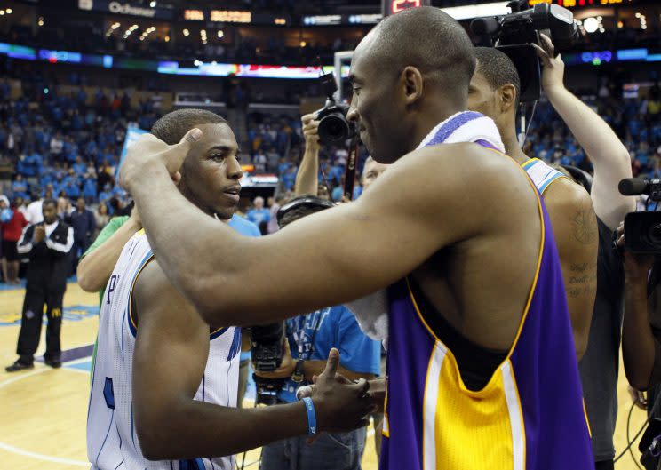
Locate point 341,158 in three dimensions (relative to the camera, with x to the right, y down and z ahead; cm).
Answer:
(44, -300, 2614)

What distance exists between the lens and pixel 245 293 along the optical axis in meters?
1.08

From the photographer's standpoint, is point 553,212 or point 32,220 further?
point 32,220

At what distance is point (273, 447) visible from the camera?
110 inches

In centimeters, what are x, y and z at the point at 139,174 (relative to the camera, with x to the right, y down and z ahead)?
(-38, -12, 131)

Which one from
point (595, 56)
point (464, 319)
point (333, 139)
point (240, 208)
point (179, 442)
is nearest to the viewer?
point (464, 319)

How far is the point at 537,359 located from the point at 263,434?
2.32 ft

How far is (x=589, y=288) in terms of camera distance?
207cm

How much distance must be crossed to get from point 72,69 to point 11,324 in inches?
931

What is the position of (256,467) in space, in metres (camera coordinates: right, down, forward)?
(-0.53, 1.67, 4.78)

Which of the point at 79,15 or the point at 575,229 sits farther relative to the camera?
the point at 79,15

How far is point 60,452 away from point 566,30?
14.9 ft

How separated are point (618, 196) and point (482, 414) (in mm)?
1610

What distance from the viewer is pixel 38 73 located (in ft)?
91.9

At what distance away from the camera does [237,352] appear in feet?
6.57

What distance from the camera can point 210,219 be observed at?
1151 mm

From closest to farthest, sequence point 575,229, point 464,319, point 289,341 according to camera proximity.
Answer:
point 464,319, point 575,229, point 289,341

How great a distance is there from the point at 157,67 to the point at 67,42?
3.96 meters

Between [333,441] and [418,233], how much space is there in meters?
1.83

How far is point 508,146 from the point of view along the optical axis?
7.84 feet

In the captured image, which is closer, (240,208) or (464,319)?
(464,319)

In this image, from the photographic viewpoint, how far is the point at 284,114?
3238cm

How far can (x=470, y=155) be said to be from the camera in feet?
3.88
